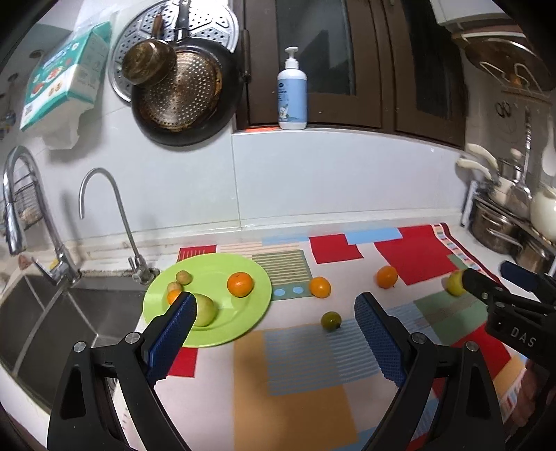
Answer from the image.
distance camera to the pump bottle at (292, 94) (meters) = 0.355
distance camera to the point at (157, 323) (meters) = 0.076
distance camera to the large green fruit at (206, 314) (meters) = 0.269
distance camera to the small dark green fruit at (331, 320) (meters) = 0.265
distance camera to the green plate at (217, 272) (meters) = 0.390
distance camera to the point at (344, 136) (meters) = 0.400
